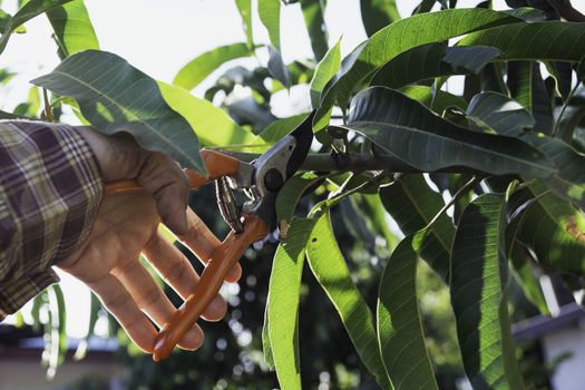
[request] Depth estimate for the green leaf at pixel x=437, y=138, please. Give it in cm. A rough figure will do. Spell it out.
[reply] eighty-seven centimetres
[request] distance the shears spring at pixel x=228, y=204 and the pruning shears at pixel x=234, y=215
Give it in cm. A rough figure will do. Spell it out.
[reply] one centimetre
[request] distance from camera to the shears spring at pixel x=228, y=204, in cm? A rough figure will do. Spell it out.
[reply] ninety-nine centimetres
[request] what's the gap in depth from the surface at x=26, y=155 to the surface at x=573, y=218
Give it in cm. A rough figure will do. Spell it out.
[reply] twenty-five centimetres
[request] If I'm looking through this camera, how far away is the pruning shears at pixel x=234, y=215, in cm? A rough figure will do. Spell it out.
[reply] ninety-nine centimetres
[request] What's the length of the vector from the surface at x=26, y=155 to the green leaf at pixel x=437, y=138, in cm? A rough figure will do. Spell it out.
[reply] twenty-five centimetres
